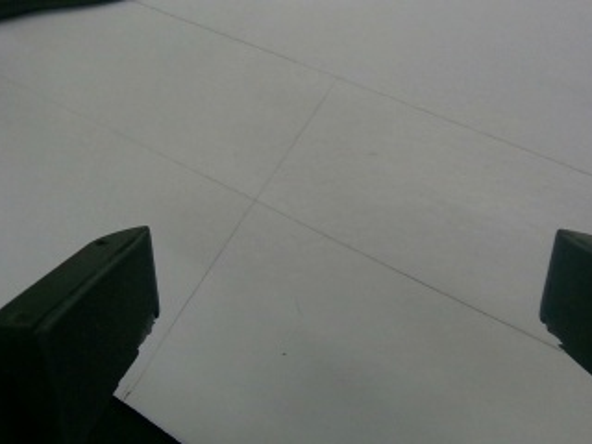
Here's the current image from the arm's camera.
For this image, determine the depth of pixel x=150, y=208. Use cm. Answer in a sentence.
The camera is 21.2 centimetres from pixel x=150, y=208.
Figure out the depth difference between pixel x=302, y=172 and the closer pixel x=589, y=345
Use cm. Tell me briefly.
Looks like 13.3 centimetres.
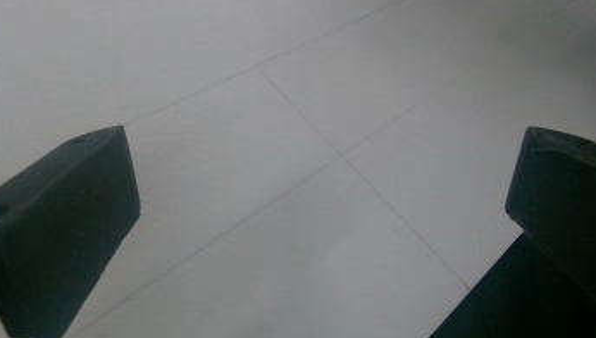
For this image, determine the depth of pixel x=45, y=283. Use cm. Answer in a sentence.
The camera is 6.1 centimetres from pixel x=45, y=283.
